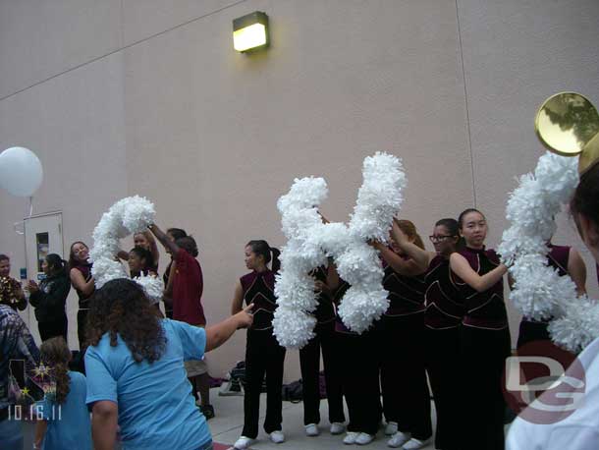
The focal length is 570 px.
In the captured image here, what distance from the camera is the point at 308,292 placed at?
3984 mm

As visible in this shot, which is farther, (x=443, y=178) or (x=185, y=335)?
(x=443, y=178)

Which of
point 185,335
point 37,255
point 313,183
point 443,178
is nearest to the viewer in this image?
point 185,335

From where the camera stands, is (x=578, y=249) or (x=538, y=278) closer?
(x=538, y=278)

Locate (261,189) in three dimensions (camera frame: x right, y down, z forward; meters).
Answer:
(-0.44, -0.42, 6.68)

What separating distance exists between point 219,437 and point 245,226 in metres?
2.74

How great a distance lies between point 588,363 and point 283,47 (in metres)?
6.18

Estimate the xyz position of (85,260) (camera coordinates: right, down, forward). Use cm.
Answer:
(-229, 38, 611)

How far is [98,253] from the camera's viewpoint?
16.8ft

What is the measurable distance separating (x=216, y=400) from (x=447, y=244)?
3.31m

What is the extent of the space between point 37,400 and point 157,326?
1194 millimetres

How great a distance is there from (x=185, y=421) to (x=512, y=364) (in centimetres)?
218

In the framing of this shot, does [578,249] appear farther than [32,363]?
Yes

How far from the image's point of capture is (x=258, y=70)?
677 cm

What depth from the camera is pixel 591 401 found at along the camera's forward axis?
0.72m

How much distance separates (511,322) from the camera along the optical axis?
16.0 ft

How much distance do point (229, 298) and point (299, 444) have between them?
2.87 meters

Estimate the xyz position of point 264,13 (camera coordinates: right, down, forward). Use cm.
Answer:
(-41, -247, 665)

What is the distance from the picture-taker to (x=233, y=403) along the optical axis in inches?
231

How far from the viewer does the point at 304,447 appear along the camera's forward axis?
13.9ft

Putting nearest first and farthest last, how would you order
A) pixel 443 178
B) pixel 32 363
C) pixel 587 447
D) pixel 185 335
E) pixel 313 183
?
pixel 587 447
pixel 185 335
pixel 32 363
pixel 313 183
pixel 443 178

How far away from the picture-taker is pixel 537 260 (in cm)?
296

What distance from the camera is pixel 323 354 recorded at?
4707 mm
